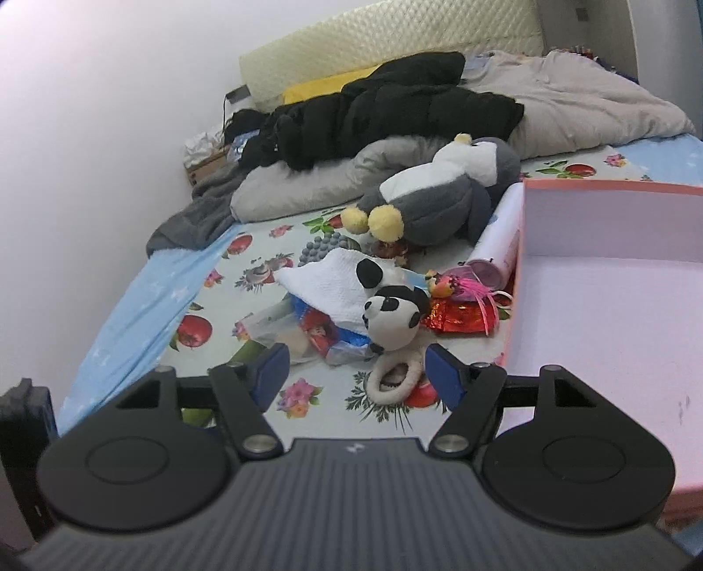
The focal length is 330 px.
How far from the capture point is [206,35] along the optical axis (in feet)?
5.122

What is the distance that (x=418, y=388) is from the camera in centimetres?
33.4

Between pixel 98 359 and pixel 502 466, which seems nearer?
pixel 502 466

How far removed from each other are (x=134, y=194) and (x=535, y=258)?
1778mm

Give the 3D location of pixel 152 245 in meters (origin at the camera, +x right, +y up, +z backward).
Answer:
(-0.698, 0.094, -0.960)

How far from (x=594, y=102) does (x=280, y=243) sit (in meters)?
0.862

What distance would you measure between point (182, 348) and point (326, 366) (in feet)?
0.865

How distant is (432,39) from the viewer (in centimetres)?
146.4

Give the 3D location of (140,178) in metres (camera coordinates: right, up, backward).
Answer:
(-1.165, 0.509, -1.432)

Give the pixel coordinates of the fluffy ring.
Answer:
(393,374)

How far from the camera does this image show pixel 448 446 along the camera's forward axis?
0.061 meters

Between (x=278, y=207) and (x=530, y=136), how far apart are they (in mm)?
592

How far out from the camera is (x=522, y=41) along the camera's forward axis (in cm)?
134.9

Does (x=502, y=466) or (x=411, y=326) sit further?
(x=411, y=326)

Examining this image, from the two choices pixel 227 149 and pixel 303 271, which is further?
pixel 227 149

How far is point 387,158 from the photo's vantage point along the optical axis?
645 mm

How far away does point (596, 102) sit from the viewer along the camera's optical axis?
0.584m

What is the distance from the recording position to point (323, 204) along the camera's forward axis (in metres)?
0.717
